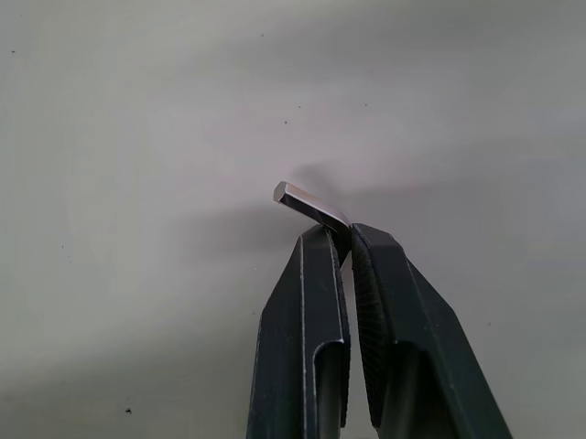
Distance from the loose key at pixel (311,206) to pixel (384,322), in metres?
0.037 m
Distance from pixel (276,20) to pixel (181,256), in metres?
0.072 m
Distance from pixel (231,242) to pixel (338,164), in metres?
0.036 m
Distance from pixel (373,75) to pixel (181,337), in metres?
0.090 m
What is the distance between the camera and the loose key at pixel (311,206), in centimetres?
9.2 cm
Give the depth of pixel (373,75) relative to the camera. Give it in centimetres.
10.3 cm
